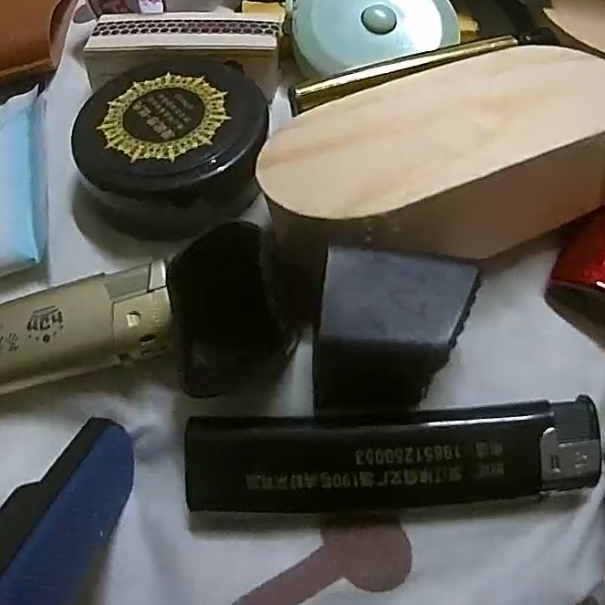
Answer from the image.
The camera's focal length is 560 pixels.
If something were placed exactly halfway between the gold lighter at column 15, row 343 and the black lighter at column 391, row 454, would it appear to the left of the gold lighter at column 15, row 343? No
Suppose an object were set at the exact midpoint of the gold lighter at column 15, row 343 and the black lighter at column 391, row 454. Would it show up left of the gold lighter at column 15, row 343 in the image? No
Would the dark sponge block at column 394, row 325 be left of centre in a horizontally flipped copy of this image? Yes
